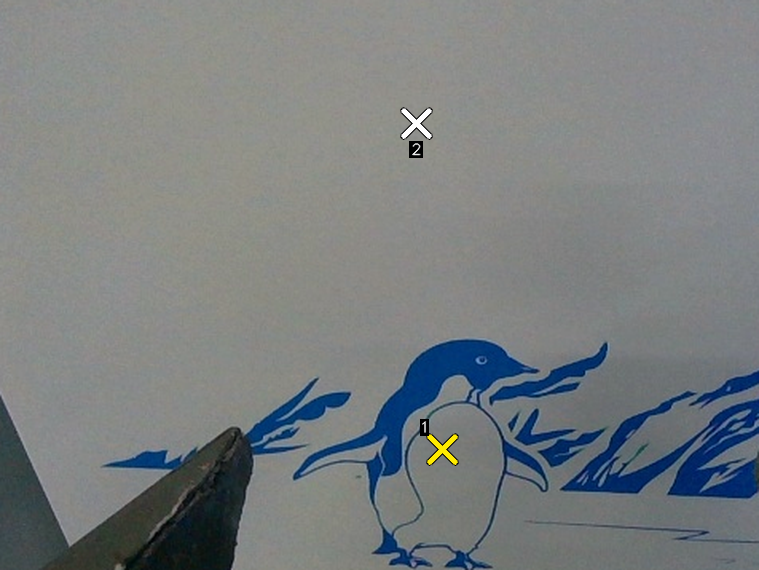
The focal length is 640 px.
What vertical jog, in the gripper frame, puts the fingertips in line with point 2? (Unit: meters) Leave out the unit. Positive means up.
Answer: 0.024
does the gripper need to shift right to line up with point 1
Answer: No.
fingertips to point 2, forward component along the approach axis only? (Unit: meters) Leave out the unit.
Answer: 0.123
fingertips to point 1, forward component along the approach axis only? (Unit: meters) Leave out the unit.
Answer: 0.122
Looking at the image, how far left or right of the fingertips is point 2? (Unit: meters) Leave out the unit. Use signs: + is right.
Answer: -0.018
